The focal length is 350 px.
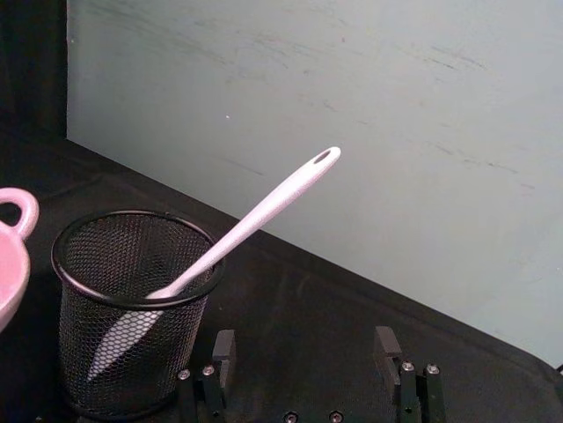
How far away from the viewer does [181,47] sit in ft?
2.315

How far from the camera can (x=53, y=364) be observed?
23.7 centimetres

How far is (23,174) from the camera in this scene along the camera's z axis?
1.275 feet

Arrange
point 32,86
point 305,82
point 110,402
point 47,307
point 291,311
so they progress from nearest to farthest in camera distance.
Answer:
point 110,402, point 47,307, point 291,311, point 305,82, point 32,86

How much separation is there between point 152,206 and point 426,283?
57.7 centimetres

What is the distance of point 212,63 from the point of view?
0.698 metres

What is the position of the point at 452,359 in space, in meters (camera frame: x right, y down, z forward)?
(0.176, 0.151, 0.352)

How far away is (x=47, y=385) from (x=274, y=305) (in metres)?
0.189

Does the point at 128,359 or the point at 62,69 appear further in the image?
the point at 62,69

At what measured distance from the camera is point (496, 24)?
0.539 m

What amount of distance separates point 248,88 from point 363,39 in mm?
235

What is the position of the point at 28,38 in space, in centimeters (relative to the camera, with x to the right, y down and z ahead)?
(-53.1, -36.5, 72.3)

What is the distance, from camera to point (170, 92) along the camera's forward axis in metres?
0.749

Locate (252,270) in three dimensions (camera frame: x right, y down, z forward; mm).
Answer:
(-31, 63, 376)

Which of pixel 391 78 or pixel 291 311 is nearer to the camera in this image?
pixel 291 311

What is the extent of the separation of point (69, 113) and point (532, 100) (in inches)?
38.71

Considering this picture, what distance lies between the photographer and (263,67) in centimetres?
67.1

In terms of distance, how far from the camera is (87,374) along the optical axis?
19.4cm

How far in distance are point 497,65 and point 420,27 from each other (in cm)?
13.8

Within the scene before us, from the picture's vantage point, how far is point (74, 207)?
369 mm

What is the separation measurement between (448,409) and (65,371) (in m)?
0.302

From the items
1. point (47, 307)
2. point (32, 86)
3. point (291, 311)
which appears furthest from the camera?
point (32, 86)

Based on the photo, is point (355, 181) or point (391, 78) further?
point (355, 181)
